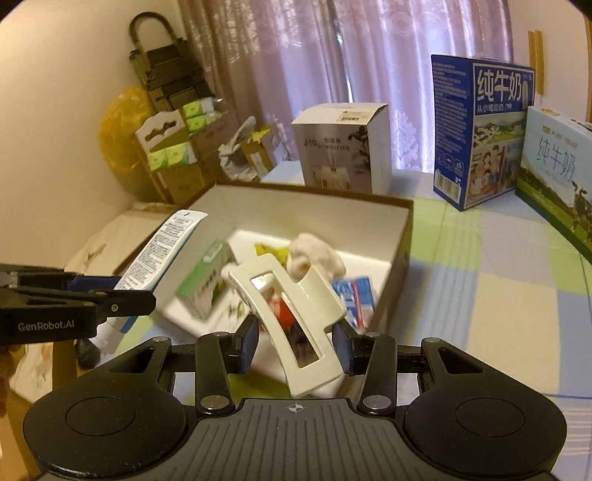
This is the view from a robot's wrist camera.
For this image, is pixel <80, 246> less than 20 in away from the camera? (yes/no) No
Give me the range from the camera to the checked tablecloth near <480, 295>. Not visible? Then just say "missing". About 11.7 in.
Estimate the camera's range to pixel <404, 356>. It's 3.0 in away.
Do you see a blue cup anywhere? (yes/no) No
